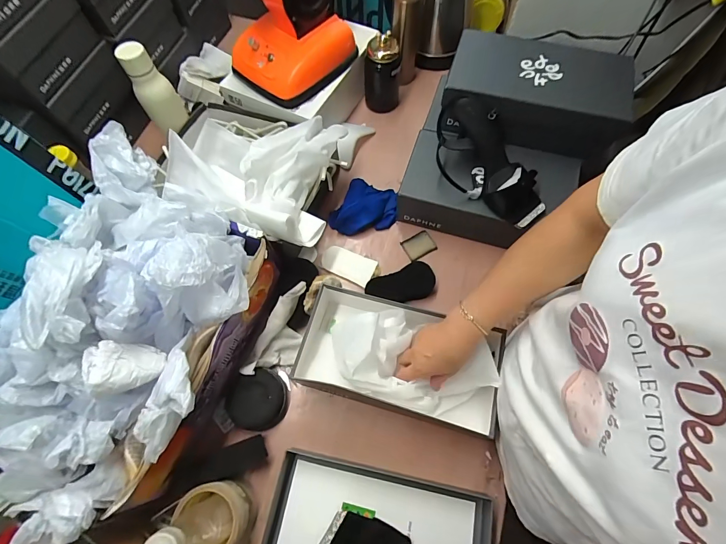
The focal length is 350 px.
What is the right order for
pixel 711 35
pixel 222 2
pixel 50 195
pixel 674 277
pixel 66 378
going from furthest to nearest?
pixel 222 2, pixel 711 35, pixel 50 195, pixel 66 378, pixel 674 277

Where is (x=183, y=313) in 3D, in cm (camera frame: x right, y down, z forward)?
(-24.1, 5.6, 46.8)

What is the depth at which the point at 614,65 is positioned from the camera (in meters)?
0.596

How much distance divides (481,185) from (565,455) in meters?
0.450

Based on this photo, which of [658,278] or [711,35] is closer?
[658,278]

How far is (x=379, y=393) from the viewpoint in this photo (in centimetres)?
50.0

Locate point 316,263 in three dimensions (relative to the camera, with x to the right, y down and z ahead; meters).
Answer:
(-0.091, -0.017, 0.689)

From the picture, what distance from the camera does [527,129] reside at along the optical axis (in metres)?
0.600

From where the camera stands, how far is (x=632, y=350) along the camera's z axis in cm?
23.5

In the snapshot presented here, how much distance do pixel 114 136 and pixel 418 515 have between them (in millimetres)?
709

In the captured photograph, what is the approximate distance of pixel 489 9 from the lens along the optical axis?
908mm

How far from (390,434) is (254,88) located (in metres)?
0.687

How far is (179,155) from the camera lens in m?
0.543

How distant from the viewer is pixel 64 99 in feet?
2.033

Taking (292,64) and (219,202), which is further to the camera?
(292,64)

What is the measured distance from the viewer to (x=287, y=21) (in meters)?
0.617

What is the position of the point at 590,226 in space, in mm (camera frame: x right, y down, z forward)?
(245, -49, 376)

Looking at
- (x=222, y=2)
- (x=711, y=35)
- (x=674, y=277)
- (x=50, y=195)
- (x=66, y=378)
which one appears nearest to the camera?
(x=674, y=277)

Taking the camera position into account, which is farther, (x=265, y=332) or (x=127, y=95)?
(x=127, y=95)

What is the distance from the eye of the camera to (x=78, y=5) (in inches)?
23.12

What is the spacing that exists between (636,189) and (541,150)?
39.0 centimetres

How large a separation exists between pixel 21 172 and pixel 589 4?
1219 millimetres

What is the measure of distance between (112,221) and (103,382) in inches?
9.63
